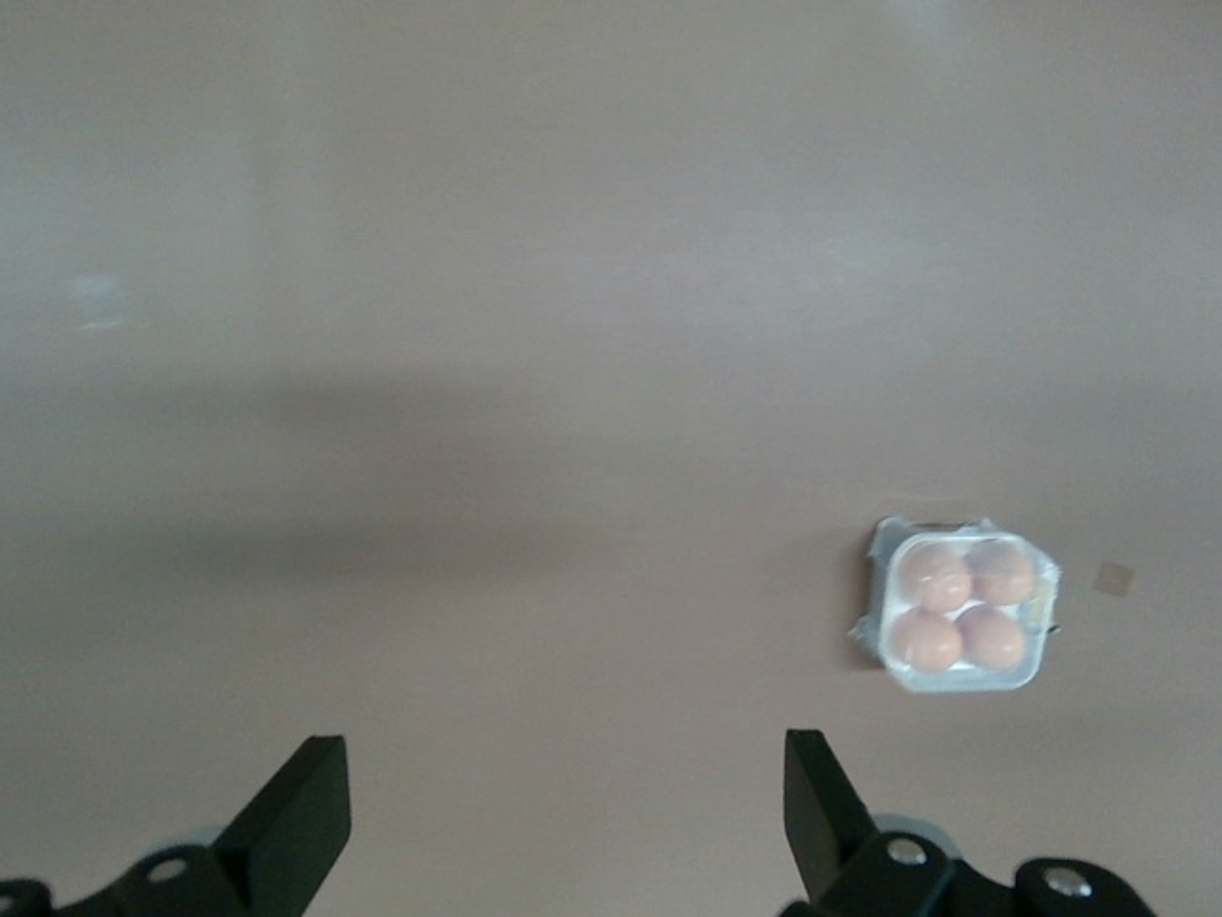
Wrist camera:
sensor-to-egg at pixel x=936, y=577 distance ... 46.3 centimetres
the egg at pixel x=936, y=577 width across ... 4.3 centimetres
